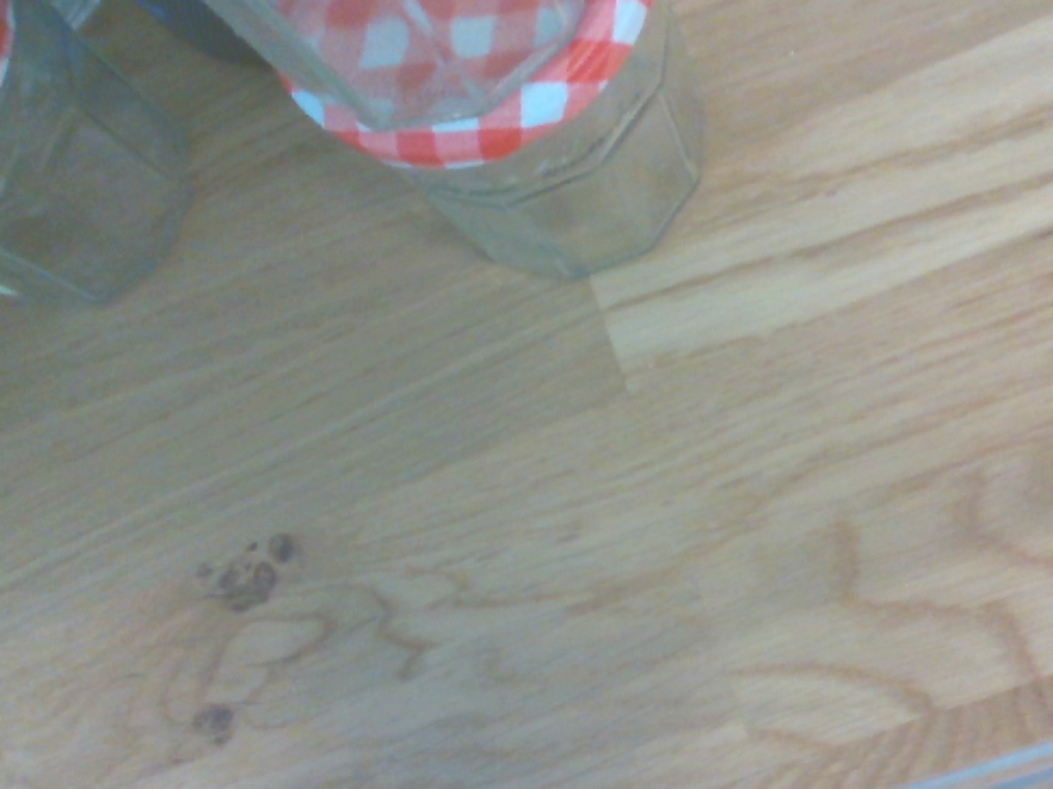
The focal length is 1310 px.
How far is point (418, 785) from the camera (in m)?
0.34
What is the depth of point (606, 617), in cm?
33.7
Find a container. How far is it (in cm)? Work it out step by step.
Location: (57, 206)
Opposite edges: (4, 292), (116, 72)
Apparent size = √((116 - 4)² + (292 - 72)²) = 247 px
True size ≈ 6.9 cm
Distance = focal length · true size / apparent size = 1310 · 6.9 / 247 = 36.6 cm
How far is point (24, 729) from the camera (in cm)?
37.2
